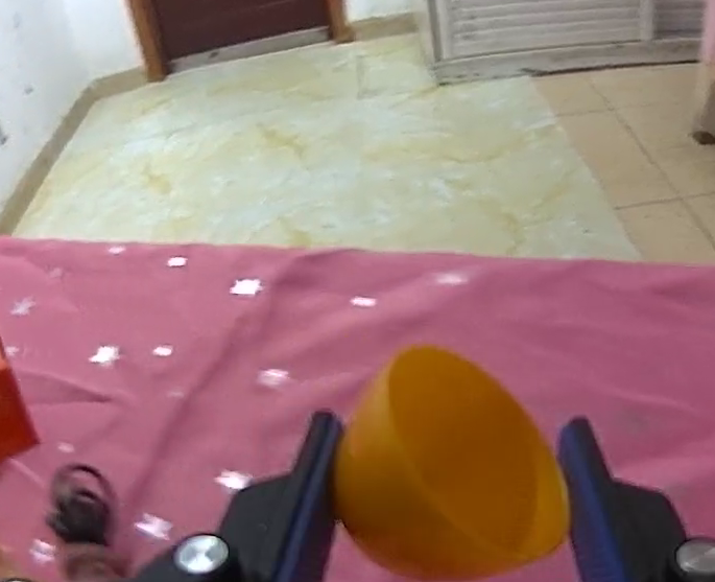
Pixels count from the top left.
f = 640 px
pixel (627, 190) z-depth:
1.51 m
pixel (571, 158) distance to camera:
1.65 m
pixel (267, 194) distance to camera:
1.78 m
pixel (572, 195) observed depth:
1.53 m
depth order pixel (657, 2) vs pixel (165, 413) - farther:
pixel (657, 2)
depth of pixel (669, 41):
1.97 m
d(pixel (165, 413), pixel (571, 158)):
1.61 m
